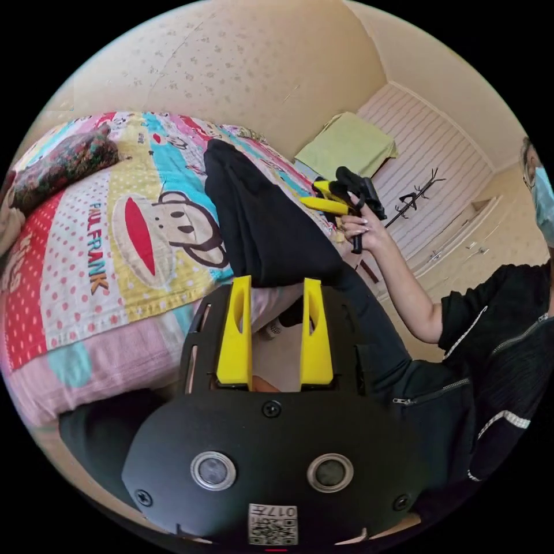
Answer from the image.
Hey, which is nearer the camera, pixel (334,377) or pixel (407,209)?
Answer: Pixel (334,377).
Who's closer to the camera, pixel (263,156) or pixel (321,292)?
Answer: Pixel (321,292).
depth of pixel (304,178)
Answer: About 110.7 cm.
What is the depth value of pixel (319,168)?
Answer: About 188.1 cm.
